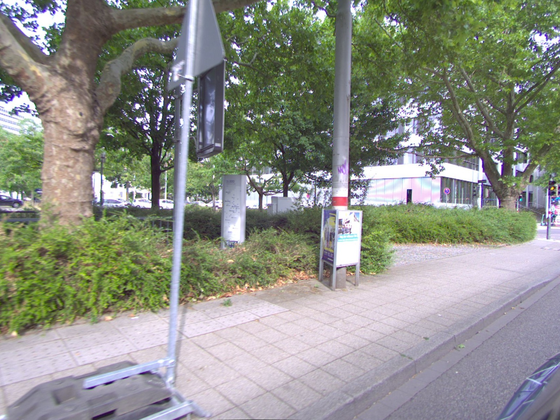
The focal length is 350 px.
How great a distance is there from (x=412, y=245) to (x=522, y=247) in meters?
4.82

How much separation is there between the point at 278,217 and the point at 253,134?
411 centimetres

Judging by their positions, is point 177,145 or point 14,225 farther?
point 177,145

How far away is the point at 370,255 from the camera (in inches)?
294

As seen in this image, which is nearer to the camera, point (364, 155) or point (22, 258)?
point (22, 258)

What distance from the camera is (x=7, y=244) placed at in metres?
3.43

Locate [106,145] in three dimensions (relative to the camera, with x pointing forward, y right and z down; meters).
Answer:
(15.53, -7.98, -2.88)

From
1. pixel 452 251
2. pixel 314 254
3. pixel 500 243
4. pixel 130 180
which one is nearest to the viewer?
pixel 314 254

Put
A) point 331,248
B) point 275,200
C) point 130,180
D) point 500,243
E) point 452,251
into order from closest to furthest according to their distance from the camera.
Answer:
point 331,248 < point 452,251 < point 500,243 < point 275,200 < point 130,180

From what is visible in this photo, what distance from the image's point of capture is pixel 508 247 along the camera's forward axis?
542 inches

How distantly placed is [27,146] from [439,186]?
55552 mm

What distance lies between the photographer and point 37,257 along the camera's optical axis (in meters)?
3.39

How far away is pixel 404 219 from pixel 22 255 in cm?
1366

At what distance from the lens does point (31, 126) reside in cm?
6273

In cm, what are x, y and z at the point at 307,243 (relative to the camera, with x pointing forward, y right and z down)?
(721, 55, 66)

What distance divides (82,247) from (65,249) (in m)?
0.21

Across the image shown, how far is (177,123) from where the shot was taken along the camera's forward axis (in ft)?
22.7

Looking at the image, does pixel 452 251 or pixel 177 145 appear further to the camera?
pixel 452 251

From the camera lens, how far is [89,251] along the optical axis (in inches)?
143

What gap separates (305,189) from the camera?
775cm

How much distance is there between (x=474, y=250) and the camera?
12223mm

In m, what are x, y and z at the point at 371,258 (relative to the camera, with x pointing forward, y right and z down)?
(7.36, 1.89, 0.96)

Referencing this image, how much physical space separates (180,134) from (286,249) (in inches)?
123
